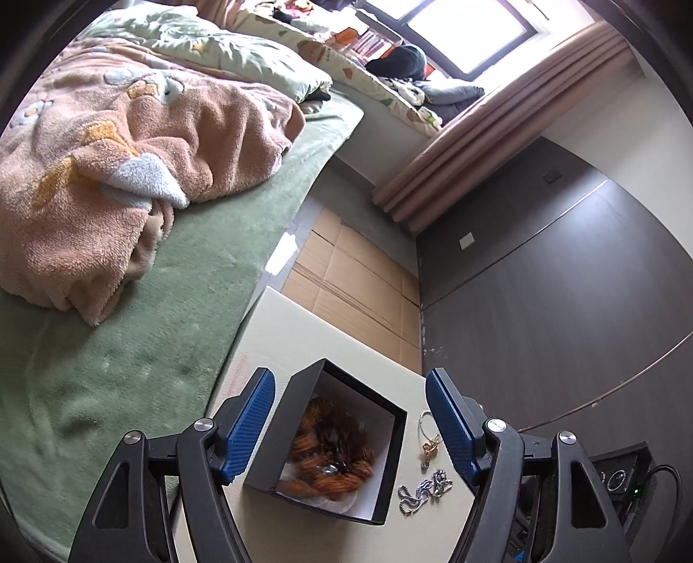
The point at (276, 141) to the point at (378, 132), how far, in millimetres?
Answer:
1266
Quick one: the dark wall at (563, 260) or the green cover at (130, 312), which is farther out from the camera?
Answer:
dark wall
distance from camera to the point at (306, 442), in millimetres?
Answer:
186
